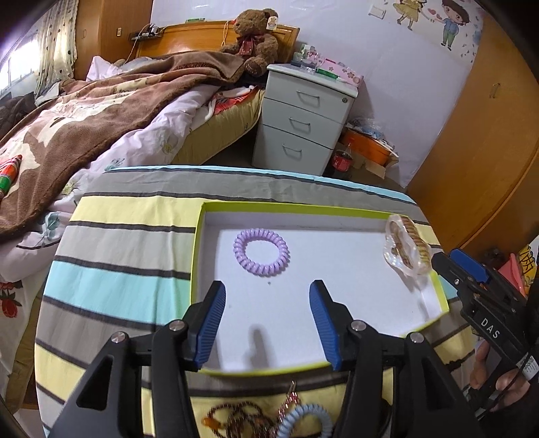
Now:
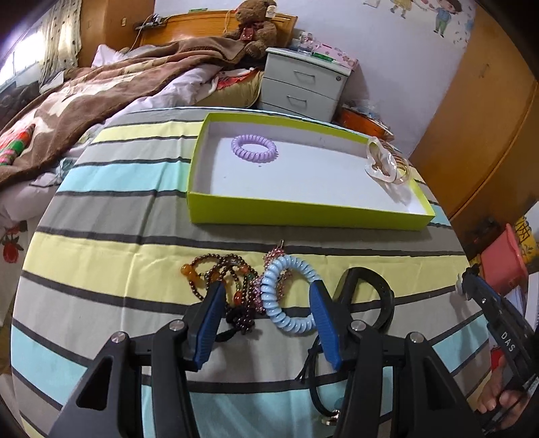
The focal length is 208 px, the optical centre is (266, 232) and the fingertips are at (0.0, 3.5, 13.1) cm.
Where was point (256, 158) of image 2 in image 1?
[265, 272]
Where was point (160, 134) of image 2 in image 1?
[146, 221]
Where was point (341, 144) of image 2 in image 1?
[359, 224]
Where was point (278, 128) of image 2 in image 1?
[289, 216]
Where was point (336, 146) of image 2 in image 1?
[354, 226]
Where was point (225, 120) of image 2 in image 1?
[224, 210]
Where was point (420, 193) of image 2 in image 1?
[437, 281]
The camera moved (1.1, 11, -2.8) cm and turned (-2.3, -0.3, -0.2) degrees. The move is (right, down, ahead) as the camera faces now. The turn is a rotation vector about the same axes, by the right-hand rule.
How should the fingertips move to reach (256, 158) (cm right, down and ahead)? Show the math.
Same point in image 1: (265, 272)
Lens distortion: small
With the camera's turn undone = (265, 272) rotated by (2.3, 0.3, 0.2) degrees = (266, 263)
Shift in y = 263 - 158 = 105 px
Pixels from centre = 263 - 232 = 31 px
Depth = (focal length * move down - pixels from centre * move ahead) / shift = (208 * 11 - 31 * (-2.8)) / 105 = (2288 - (-86.8)) / 105 = 2374.8 / 105 = 22.6 cm
Right of the camera ≈ -1.1 cm
Down from the camera ≈ -8.4 cm
From the fingertips = (right, down, depth) - fingertips = (-1.1, -8.4, 22.6) - (0.0, 3.5, 13.1) = (-1.1, -11.9, 9.5) cm
Would the fingertips close on that exact spot? no
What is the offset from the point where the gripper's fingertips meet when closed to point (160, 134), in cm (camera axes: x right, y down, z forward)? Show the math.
Same point in image 1: (146, 221)
Lens distortion: too large to triangulate
Depth ≈ 23.1 cm
Right of the camera ≈ -14.3 cm
Down from the camera ≈ -13.1 cm
From the fingertips = (right, down, depth) - fingertips = (-14.3, -13.1, 23.1) - (0.0, 3.5, 13.1) = (-14.3, -16.6, 10.0) cm
Would the fingertips close on that exact spot? no
